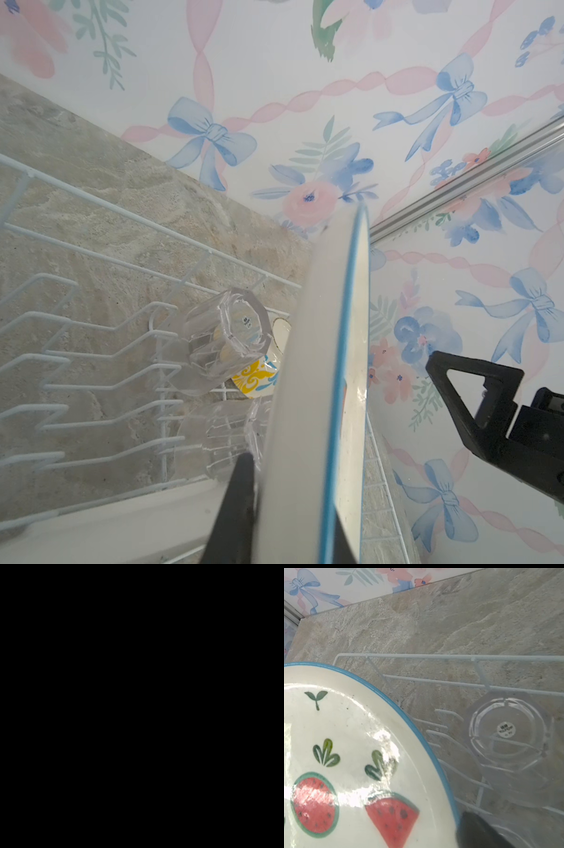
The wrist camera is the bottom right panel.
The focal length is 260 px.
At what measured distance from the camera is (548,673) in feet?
1.235

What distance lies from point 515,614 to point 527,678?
95mm

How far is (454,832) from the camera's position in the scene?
150mm

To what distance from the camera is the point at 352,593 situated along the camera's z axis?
601 mm

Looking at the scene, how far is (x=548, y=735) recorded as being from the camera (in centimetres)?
24.1

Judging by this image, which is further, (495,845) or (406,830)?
(406,830)

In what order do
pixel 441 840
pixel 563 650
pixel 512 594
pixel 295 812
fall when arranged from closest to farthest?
1. pixel 441 840
2. pixel 295 812
3. pixel 563 650
4. pixel 512 594

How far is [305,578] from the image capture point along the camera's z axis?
0.577m

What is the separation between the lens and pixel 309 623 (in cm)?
68.0

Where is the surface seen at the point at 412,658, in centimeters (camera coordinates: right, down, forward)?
(-2.2, -8.0, 47.2)

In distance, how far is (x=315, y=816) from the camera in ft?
0.583

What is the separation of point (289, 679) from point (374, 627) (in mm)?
401

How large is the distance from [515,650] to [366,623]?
0.300 m

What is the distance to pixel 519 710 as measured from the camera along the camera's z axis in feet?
0.842

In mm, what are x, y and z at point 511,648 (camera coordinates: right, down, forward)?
(108, -76, 406)

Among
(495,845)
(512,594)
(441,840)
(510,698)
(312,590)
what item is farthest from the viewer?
(312,590)

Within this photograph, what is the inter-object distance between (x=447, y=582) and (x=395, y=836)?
44.0cm

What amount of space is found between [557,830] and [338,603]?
0.593 metres

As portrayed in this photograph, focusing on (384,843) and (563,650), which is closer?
(384,843)

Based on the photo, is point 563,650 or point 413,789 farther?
point 563,650

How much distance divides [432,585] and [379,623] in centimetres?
12.0

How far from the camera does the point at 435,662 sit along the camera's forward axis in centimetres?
45.0

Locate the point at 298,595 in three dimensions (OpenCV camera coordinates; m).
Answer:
(-0.337, -0.289, 0.643)
